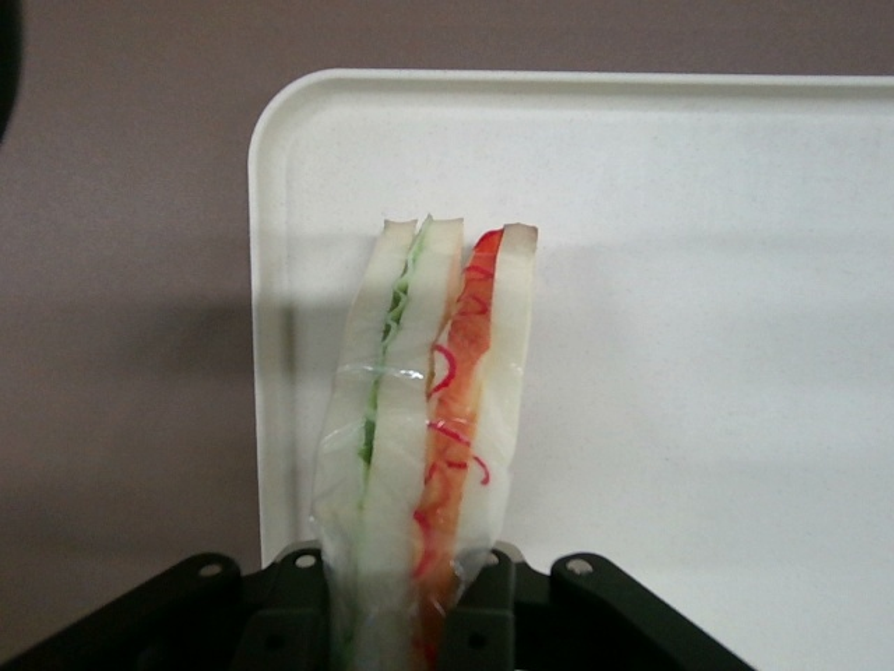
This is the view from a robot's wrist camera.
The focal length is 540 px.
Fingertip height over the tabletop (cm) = 6.0
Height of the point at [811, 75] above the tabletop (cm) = 0.0
